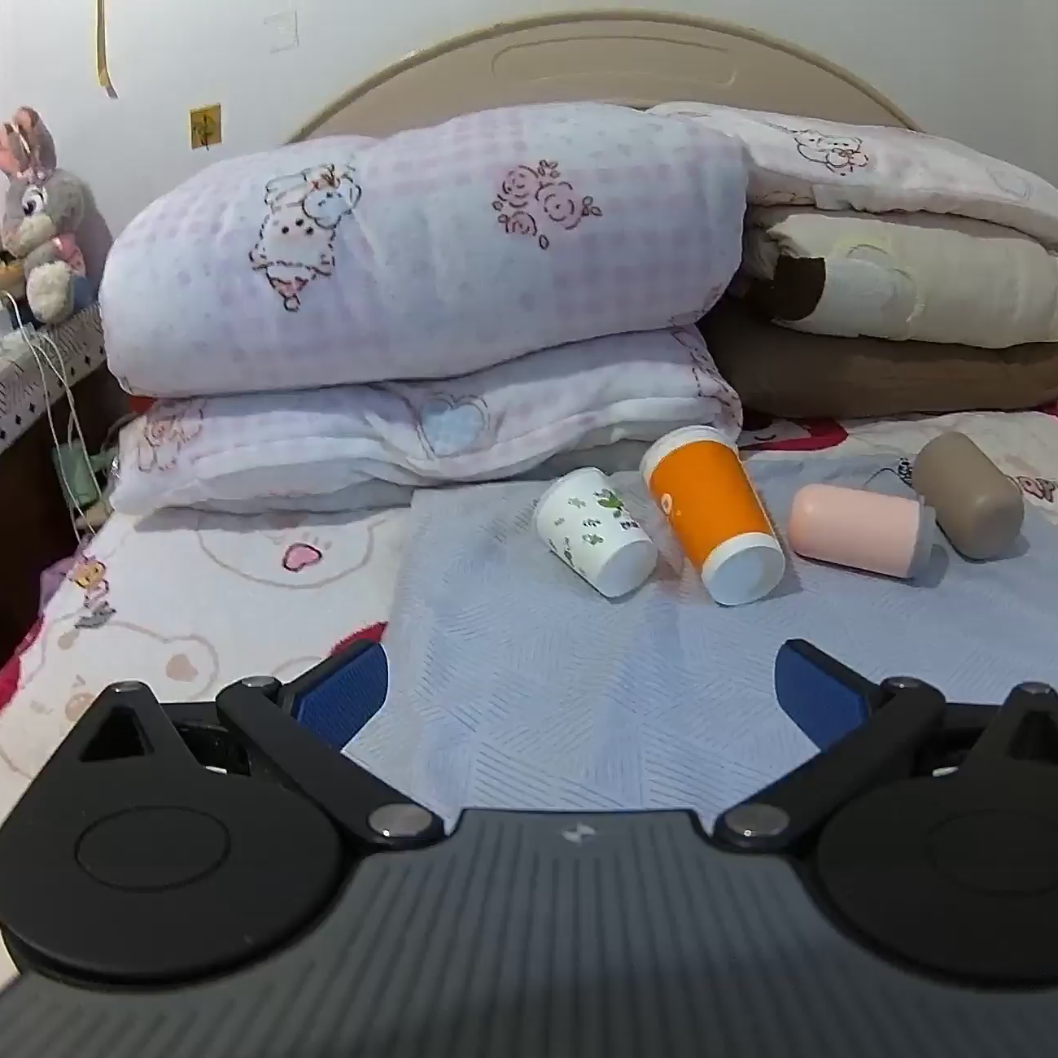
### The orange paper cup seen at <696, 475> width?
Probably around 6.9 cm.

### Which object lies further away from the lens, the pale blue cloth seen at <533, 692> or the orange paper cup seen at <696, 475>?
The orange paper cup is farther.

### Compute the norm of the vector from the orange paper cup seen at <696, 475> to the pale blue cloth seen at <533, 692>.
That's roughly 20.5 cm.

